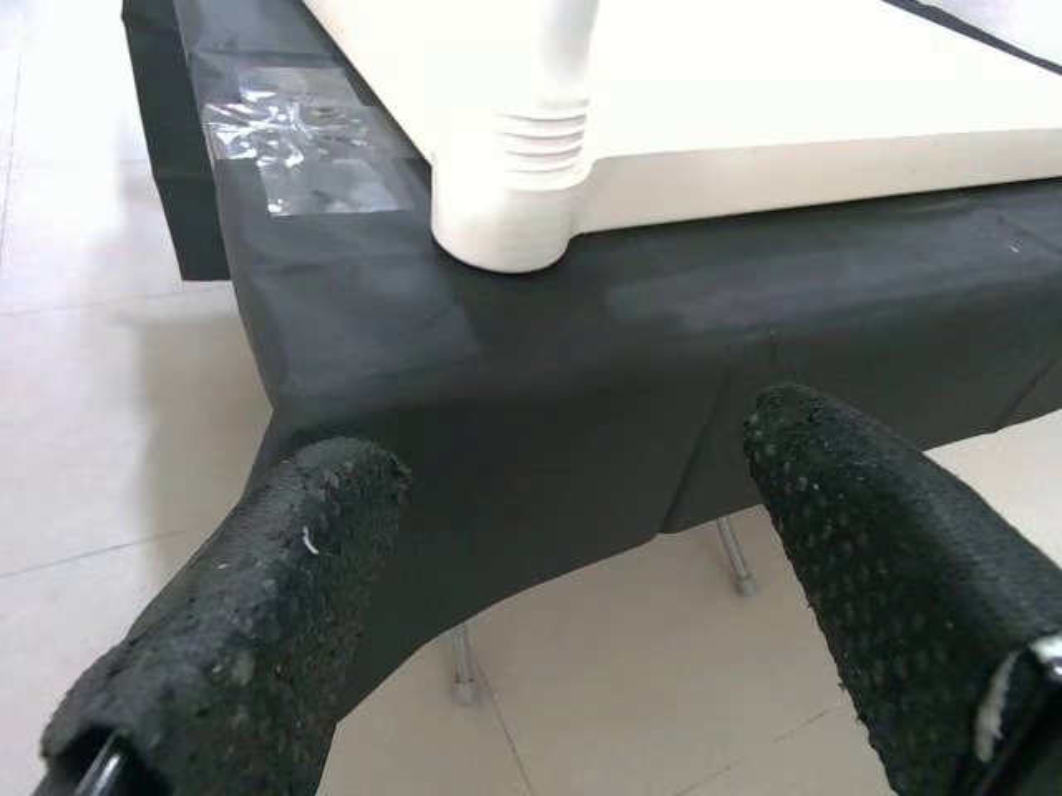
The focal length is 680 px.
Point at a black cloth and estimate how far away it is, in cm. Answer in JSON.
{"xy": [931, 596], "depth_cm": 6.4}
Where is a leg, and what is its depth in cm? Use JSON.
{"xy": [467, 689], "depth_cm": 83.4}
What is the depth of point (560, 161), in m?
0.244
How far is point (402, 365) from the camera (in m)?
0.223
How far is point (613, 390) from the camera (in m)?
0.250
